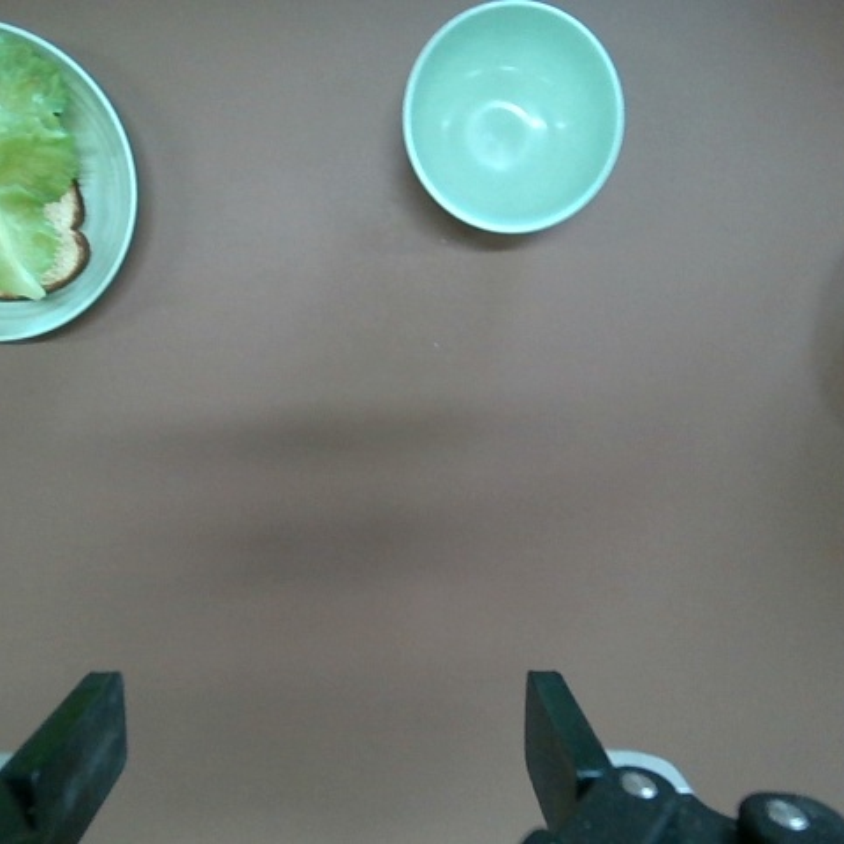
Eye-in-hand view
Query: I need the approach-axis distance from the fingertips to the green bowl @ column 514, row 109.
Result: 12.0 inches
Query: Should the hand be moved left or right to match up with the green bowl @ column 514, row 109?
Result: right
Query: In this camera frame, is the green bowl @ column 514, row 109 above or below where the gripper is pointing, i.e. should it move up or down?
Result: up
